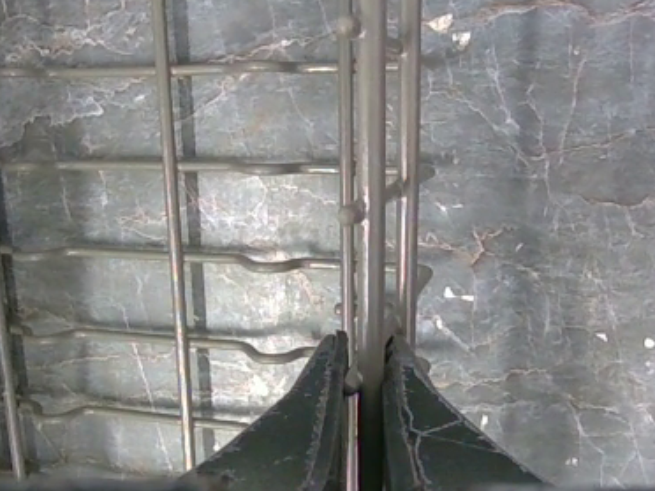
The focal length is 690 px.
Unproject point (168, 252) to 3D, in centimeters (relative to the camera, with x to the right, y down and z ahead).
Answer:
(-5.2, 0.3, 23.0)

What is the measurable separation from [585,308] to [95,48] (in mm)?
171

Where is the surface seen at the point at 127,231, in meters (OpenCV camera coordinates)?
(-0.066, -0.004, 0.234)

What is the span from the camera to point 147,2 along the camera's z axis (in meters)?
0.22

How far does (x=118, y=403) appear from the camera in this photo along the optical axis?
24.8 centimetres

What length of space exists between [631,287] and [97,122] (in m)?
0.17

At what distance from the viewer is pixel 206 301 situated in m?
0.23

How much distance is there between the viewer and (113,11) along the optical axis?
22.0 cm

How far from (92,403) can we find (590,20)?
206 millimetres

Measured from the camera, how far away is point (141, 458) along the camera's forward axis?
0.819ft

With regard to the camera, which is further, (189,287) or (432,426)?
(189,287)

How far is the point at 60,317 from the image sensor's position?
24.7cm

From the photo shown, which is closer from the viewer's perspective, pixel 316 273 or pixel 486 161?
pixel 486 161

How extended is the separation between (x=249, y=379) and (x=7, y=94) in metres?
0.12

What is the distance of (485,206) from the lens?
0.658 ft

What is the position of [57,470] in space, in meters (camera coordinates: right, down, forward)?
(-0.101, 0.085, 0.260)

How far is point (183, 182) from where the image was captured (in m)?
0.23

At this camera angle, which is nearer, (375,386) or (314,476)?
(314,476)

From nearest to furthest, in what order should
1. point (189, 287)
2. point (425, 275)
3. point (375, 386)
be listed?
point (375, 386) → point (425, 275) → point (189, 287)

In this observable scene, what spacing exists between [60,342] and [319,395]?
6.76 inches

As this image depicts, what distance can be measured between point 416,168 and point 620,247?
0.06m

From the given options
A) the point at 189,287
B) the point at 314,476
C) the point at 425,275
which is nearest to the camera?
the point at 314,476

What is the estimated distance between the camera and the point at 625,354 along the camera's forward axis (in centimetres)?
19.7
